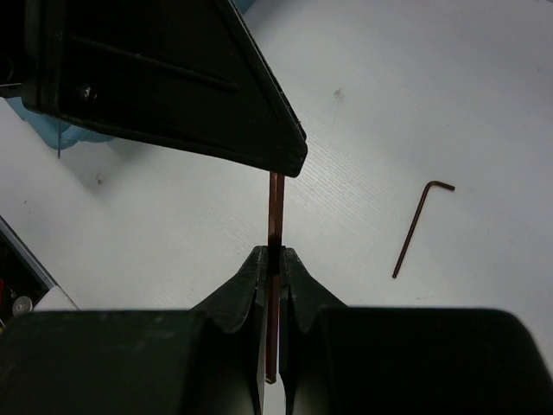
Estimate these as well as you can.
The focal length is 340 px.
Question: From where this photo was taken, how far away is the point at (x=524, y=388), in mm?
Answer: 29 mm

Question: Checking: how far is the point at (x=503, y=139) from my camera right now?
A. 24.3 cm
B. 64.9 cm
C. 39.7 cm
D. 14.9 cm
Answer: C. 39.7 cm

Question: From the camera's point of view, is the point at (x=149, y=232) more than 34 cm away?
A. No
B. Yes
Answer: B. Yes

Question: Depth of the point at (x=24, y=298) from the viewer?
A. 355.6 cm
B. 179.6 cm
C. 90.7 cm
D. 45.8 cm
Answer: D. 45.8 cm

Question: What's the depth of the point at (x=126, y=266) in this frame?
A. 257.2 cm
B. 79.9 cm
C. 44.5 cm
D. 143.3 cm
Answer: C. 44.5 cm

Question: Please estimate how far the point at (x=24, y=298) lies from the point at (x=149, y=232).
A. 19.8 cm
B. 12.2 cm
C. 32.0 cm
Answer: A. 19.8 cm

